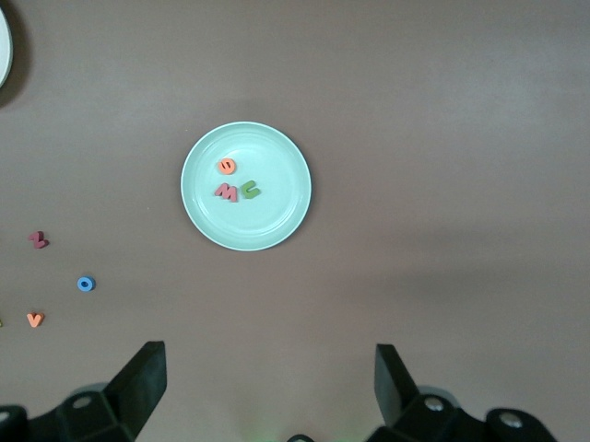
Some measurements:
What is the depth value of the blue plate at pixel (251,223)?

57.7 cm, roughly.

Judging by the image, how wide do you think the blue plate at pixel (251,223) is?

About 19.9 cm, judging by the image.

